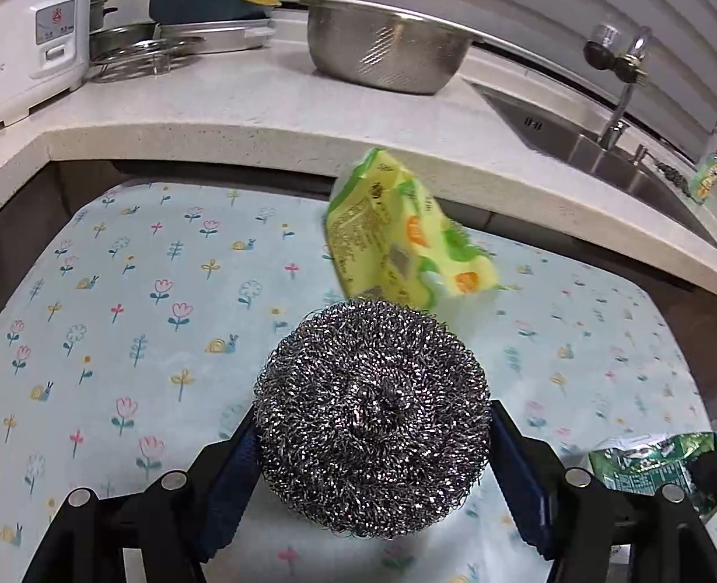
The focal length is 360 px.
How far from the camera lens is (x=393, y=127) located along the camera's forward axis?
0.33 meters

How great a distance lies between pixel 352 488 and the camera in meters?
0.09

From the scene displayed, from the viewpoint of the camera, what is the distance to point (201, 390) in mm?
186

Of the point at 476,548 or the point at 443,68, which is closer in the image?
the point at 476,548

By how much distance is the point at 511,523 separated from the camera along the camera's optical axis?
15.4cm

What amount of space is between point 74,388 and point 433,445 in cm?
21.2

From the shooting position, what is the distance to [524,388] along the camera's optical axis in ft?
0.73

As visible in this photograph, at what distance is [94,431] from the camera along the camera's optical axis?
0.15m

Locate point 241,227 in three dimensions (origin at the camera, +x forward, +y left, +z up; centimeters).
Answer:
(29.2, 10.0, 5.5)

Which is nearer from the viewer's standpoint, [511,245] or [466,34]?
[511,245]

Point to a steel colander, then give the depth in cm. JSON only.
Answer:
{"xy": [390, 44], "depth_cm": 37.3}

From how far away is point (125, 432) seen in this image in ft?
0.52

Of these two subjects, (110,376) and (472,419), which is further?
(110,376)

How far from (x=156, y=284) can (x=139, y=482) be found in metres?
0.14

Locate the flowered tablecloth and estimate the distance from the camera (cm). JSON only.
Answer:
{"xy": [139, 312], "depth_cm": 21.6}

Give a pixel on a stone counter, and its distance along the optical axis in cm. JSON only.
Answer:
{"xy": [255, 125], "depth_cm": 27.7}

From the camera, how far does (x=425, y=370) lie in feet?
0.35

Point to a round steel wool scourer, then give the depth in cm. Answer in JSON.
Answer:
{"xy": [372, 417], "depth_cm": 9.6}

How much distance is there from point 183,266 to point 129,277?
1.80 inches

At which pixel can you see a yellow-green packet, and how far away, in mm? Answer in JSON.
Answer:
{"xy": [401, 242], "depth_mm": 190}

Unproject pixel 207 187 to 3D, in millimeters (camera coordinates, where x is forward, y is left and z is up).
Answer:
(321, 148, 103)

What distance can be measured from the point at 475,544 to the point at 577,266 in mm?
318

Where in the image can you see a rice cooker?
[16,44]
